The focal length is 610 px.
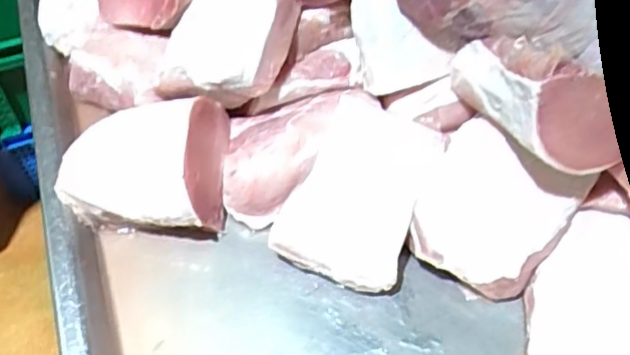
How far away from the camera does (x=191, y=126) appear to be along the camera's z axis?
562 mm

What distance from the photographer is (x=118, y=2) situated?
27.98 inches

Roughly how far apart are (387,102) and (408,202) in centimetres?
11.9

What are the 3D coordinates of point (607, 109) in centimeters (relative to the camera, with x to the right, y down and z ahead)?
(23.5, -5.4, 49.1)

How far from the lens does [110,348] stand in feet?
1.765

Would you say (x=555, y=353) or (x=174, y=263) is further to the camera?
(x=174, y=263)

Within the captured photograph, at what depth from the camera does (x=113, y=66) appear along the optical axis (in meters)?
0.696

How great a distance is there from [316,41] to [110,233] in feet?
0.966

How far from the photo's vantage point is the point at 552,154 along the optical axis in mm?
500

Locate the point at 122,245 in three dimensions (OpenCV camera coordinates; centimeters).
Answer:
(-19.4, 6.9, 61.8)

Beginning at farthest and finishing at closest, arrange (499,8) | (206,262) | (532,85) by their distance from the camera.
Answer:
(206,262) → (499,8) → (532,85)

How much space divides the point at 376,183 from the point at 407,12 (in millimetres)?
167

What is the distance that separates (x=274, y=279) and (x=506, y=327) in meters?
0.218

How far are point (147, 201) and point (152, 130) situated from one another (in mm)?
74

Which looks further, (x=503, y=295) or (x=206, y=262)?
(x=206, y=262)

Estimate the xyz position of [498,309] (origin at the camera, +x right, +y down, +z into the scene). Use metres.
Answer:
(0.170, 0.123, 0.568)

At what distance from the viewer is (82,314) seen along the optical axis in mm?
540

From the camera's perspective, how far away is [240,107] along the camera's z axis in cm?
63.8

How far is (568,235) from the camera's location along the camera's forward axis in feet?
1.833

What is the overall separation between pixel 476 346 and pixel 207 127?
1.059 feet

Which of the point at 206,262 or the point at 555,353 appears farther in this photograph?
the point at 206,262

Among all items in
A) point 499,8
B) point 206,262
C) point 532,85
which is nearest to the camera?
point 532,85

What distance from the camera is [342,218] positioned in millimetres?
567
